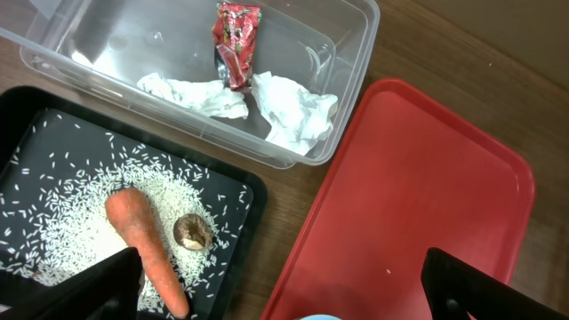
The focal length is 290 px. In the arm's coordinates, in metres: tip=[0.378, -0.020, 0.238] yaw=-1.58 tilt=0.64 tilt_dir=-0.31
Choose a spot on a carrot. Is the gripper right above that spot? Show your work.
Carrot: at (129, 212)
Spot straight below the gripper: (236, 220)
Error right in the picture ≈ -0.106 m
Error up in the picture ≈ 0.009 m
Picture right, in the arm's axes = (cos(yaw), sin(yaw)) = (cos(-1.58), sin(-1.58)) = (-0.009, -1.000)
Picture up, in the arm's axes = (-sin(yaw), cos(yaw)) = (1.000, -0.009)
Move = error right × picture right + error up × picture up = -0.106 × (-0.009, -1.000) + 0.009 × (1.000, -0.009) = (0.010, 0.106) m
Goal = tip + move = (0.378, -0.020) + (0.010, 0.106) = (0.388, 0.086) m
Distance to move = √(0.010² + 0.106²) = 0.106 m
Lined up (within 0.02 m)? 0.106 ≥ 0.02, so no
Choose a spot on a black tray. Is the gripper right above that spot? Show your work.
Black tray: at (30, 107)
Spot straight below the gripper: (236, 220)
Error right in the picture ≈ -0.215 m
Error up in the picture ≈ 0.114 m
Picture right, in the arm's axes = (cos(yaw), sin(yaw)) = (cos(-1.58), sin(-1.58)) = (-0.009, -1.000)
Picture up, in the arm's axes = (-sin(yaw), cos(yaw)) = (1.000, -0.009)
Move = error right × picture right + error up × picture up = -0.215 × (-0.009, -1.000) + 0.114 × (1.000, -0.009) = (0.116, 0.214) m
Goal = tip + move = (0.378, -0.020) + (0.116, 0.214) = (0.494, 0.194) m
Distance to move = √(0.116² + 0.214²) = 0.243 m
Lined up (within 0.02 m)? 0.243 ≥ 0.02, so no
